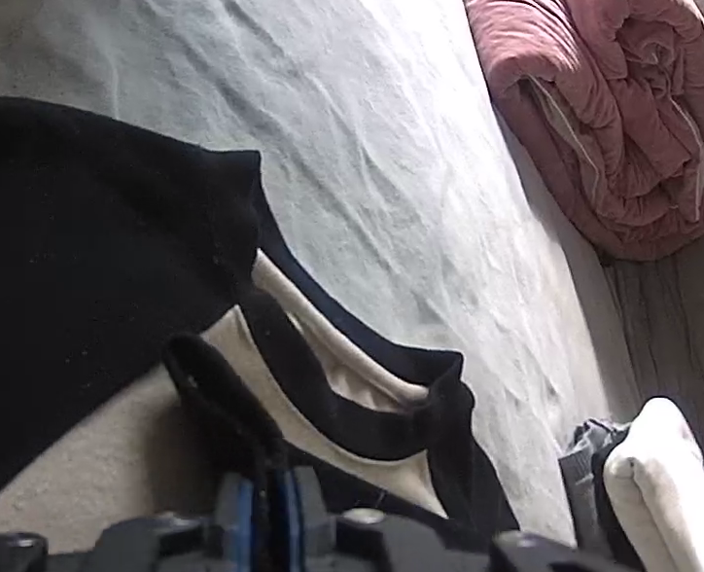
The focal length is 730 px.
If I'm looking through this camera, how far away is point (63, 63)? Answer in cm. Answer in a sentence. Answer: Point (63, 63) sits 19.7 cm from the camera.
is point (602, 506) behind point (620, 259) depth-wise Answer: No.
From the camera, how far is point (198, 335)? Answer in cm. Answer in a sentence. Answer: As far as I can tell, point (198, 335) is 19.6 cm from the camera.
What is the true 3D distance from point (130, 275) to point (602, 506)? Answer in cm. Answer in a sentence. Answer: Point (130, 275) and point (602, 506) sit about 45.5 cm from each other.
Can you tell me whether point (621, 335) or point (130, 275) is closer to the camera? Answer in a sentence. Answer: In the depth comparison of point (621, 335) and point (130, 275), the closer one is point (130, 275).
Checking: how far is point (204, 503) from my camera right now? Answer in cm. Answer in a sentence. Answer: The image puts point (204, 503) at a depth of 17.6 cm.
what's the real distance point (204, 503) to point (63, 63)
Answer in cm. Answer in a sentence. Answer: Point (204, 503) and point (63, 63) sit about 13.2 cm from each other.
